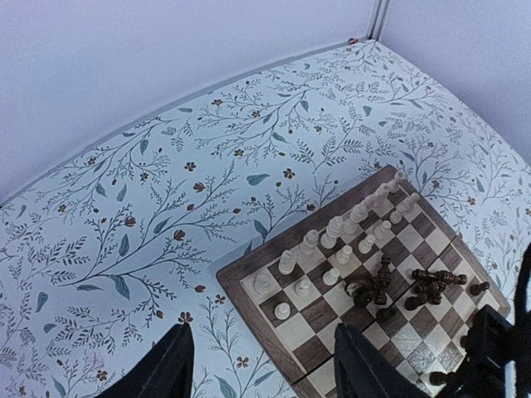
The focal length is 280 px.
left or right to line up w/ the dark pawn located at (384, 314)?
right
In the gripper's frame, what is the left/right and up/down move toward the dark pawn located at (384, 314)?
12.8 cm to the right, 14.1 cm down
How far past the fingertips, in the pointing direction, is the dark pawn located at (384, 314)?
12.1 cm
